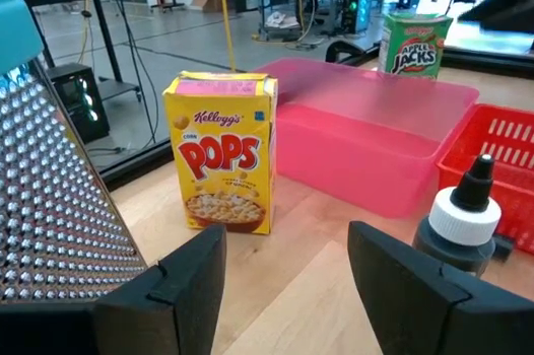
how much do i slide the jaws over and up or down so they're lined up on the dropper bottle @ 453,237
Use inches.
Aligning the claw with the dropper bottle @ 453,237 in the gripper's frame takes 3.3 inches right and 1.0 inches down.

In this image, how far are the gripper's fingertips from the low red basket @ 528,140, in inches?
The low red basket @ 528,140 lies roughly 13.3 inches from the fingertips.

Operator check: the yellow carton @ 221,104 left or right of TCP?
With the gripper as reference, the yellow carton @ 221,104 sits to the left.

Give the lateral move that would center the gripper on the green carton @ 415,31. Use inches.
For the fingers to line up with the green carton @ 415,31, the hand should shift 7.4 inches right.

How far should I advance the hand so its fingertips are level with the green carton @ 415,31, in inches?
Moving straight along its axis, the tool tip reaches the level of the green carton @ 415,31 after 13.4 inches.

